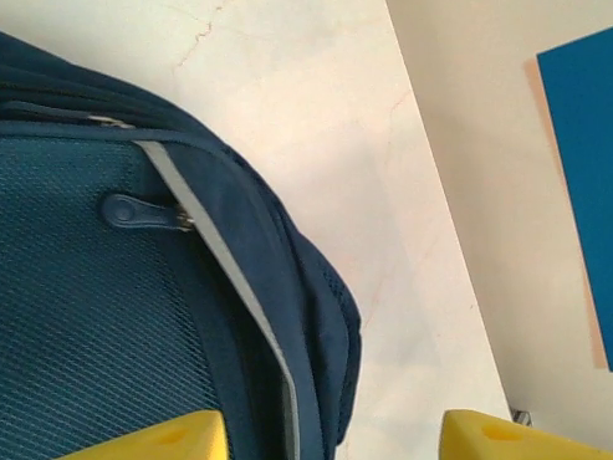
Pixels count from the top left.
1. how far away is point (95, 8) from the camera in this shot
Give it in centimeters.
Maybe 30.6 centimeters.
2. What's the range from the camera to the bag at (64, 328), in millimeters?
It's 182 millimeters away.
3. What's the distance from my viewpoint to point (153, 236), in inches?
I'd estimate 8.5 inches.
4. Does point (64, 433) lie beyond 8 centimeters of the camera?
yes
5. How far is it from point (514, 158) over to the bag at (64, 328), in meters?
Roughly 0.559 meters in a straight line.
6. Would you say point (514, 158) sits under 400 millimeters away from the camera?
no
